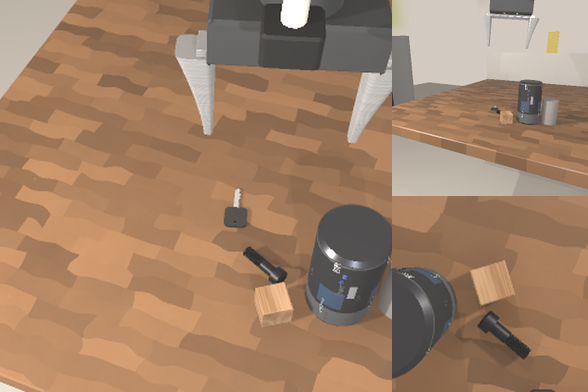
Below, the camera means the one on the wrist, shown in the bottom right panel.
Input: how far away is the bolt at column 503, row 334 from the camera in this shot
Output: 13.3 in
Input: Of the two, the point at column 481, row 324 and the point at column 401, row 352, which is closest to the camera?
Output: the point at column 401, row 352
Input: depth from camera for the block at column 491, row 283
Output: 12.5 in
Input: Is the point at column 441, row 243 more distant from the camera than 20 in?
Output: no
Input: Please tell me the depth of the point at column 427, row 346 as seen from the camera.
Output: 9.2 in
